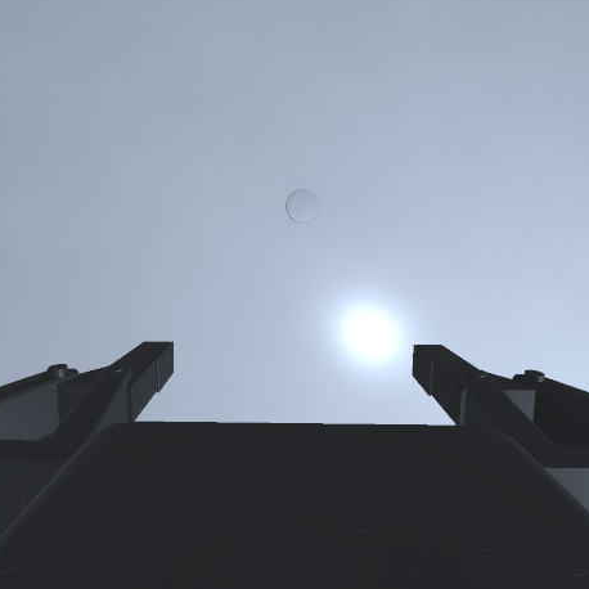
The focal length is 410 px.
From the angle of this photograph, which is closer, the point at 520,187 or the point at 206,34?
the point at 206,34

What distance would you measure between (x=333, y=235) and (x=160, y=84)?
6.13 inches

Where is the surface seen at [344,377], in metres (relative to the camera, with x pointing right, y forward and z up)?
(0.039, 0.332, -0.065)

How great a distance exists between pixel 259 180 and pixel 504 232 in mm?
206

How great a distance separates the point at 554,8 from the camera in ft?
1.014

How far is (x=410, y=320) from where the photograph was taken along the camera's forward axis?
0.336 metres

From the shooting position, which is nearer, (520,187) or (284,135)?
(284,135)

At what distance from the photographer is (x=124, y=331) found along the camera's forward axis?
0.285 metres

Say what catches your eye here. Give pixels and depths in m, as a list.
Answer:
- coin (302, 206): 0.294 m

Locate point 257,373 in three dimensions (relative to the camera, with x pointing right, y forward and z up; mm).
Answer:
(-28, 314, -59)

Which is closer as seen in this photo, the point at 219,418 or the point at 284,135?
the point at 284,135

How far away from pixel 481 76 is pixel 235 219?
0.707 feet

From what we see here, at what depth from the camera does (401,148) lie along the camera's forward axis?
0.304 m

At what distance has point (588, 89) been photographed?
330 mm

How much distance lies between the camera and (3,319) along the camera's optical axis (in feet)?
0.871

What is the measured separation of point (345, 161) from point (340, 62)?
6.8 cm

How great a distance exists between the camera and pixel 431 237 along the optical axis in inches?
12.78

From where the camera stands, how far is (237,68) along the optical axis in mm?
266
